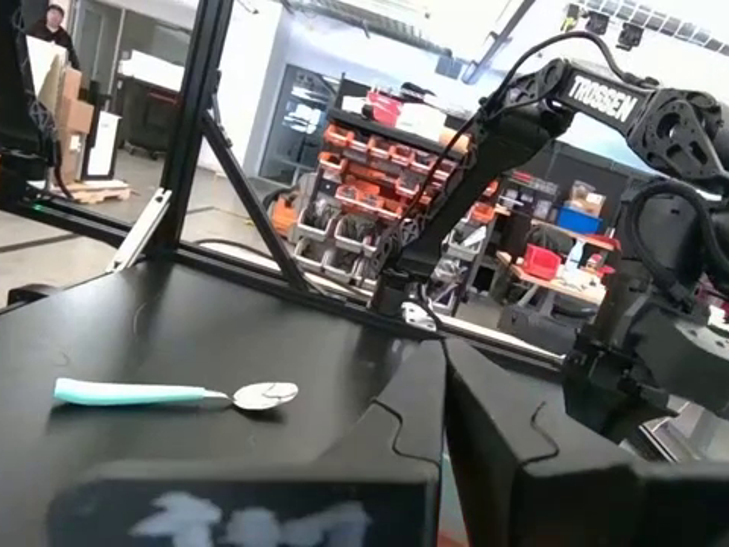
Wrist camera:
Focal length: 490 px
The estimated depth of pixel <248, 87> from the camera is 4.818 m.
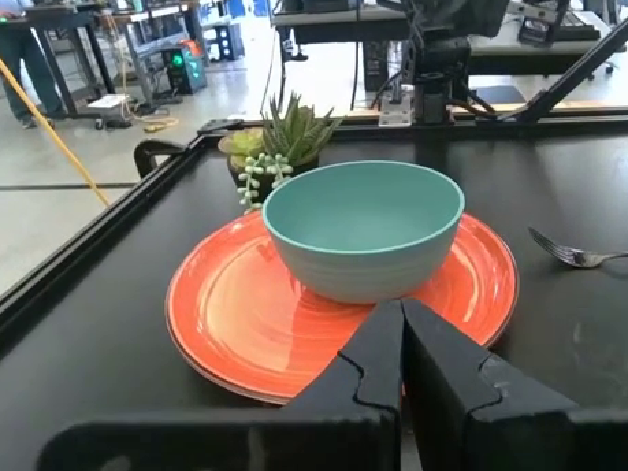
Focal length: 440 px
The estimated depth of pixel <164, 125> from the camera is 3.740 m.
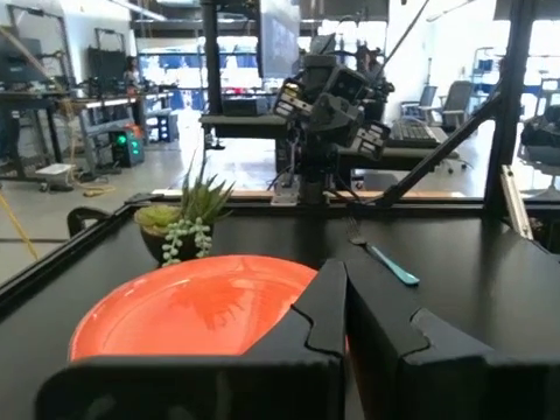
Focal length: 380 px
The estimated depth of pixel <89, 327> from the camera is 0.377 m.
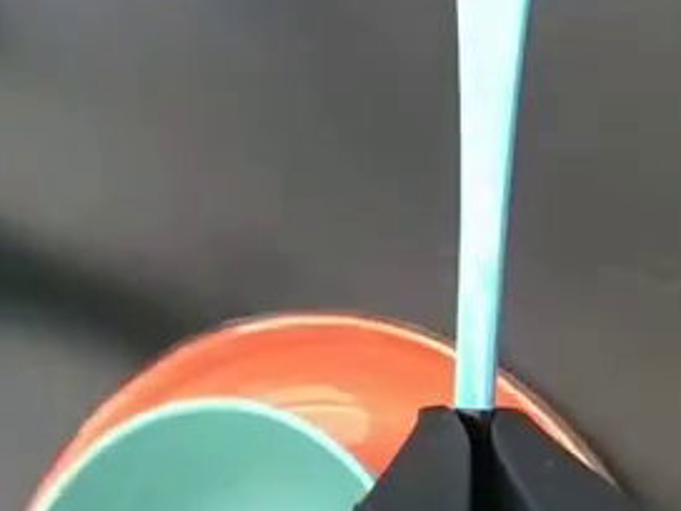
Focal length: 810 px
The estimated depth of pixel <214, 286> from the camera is 0.368 m.
